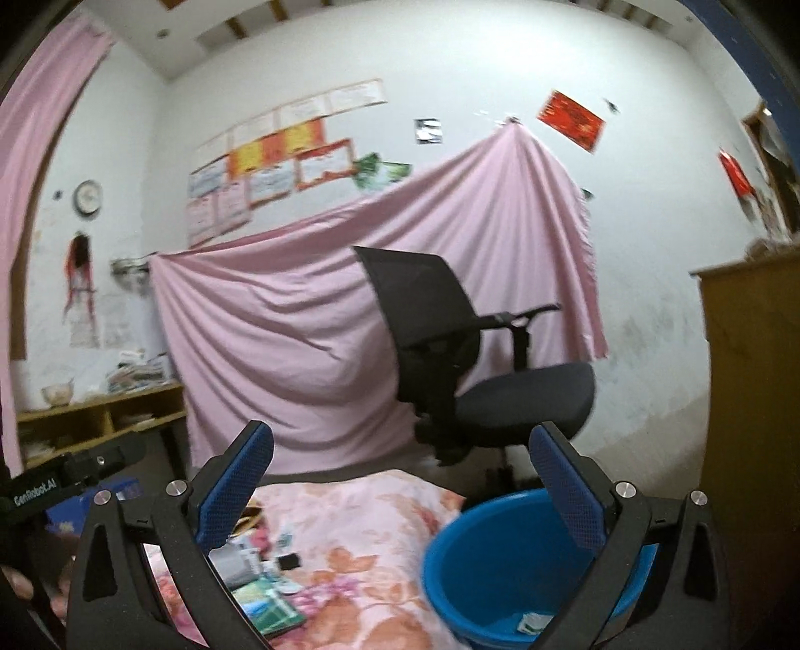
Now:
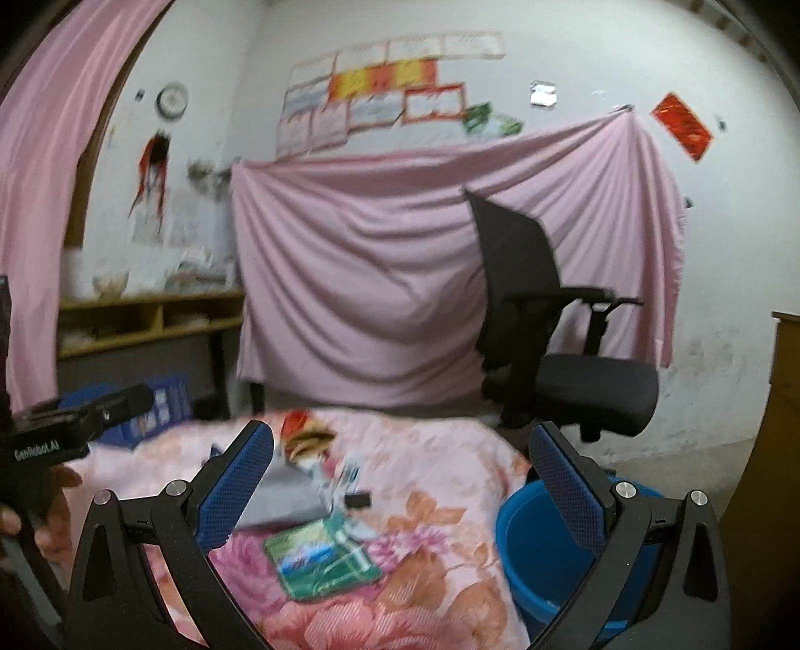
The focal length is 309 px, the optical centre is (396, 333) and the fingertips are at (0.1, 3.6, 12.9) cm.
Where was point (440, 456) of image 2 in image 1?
[357, 512]
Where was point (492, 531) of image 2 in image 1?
[412, 570]
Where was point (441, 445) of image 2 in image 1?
[359, 501]
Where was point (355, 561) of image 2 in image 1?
[282, 611]
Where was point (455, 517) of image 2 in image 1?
[368, 565]
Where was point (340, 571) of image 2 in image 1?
[271, 619]
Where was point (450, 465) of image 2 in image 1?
[366, 518]
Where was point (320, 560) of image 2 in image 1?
[258, 612]
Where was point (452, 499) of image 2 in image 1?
[366, 549]
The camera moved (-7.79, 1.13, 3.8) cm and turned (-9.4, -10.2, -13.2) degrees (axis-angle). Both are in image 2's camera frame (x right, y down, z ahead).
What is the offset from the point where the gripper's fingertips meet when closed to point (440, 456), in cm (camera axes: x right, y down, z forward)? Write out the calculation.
Same point in image 1: (357, 512)
Lens distortion: too large to triangulate
Depth ≈ 33.0 cm
Right of the camera ≈ 5.0 cm
Down from the camera ≈ 14.1 cm
Offset = (right, down, depth) - fingertips = (5.0, 14.1, 33.0) - (0.1, 3.6, 12.9) = (4.9, 10.5, 20.1) cm
Would closing now pinch that exact spot? no
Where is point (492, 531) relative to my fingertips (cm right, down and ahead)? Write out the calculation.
Same point in image 1: (412, 570)
Lens distortion: too large to triangulate
Depth ≈ 22.4 cm
Right of the camera ≈ 8.6 cm
Down from the camera ≈ 17.7 cm
Offset = (right, down, depth) - fingertips = (8.6, 17.7, 22.4) - (0.1, 3.6, 12.9) = (8.5, 14.1, 9.5) cm
Would closing now pinch that exact spot? no
